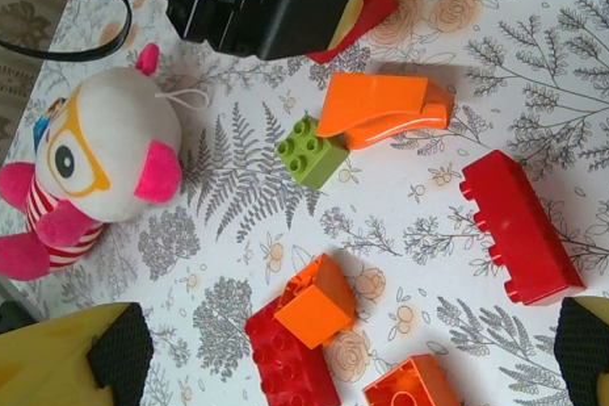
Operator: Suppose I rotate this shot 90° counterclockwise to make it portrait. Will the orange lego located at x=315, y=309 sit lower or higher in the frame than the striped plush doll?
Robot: higher
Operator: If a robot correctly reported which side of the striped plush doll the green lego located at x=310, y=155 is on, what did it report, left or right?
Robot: right
